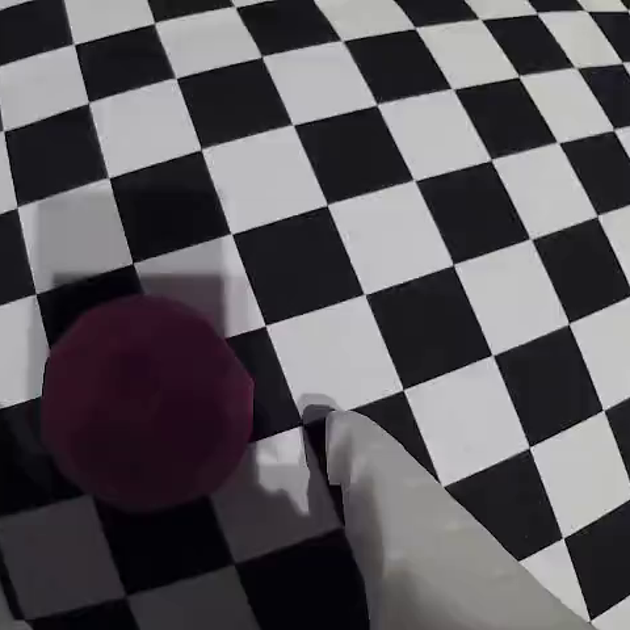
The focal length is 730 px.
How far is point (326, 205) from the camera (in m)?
0.146
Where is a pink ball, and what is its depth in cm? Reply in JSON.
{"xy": [148, 394], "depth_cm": 9.9}
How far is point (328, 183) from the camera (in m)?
0.148
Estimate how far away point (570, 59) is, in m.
0.166
